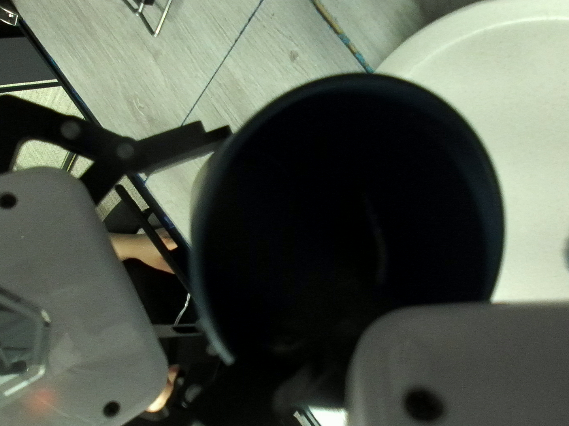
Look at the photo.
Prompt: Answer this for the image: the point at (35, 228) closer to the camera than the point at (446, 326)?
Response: no

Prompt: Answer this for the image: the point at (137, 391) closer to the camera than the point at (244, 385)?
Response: no

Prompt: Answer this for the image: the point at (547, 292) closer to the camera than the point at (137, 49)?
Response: yes

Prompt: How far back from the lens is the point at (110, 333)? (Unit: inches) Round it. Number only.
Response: 6

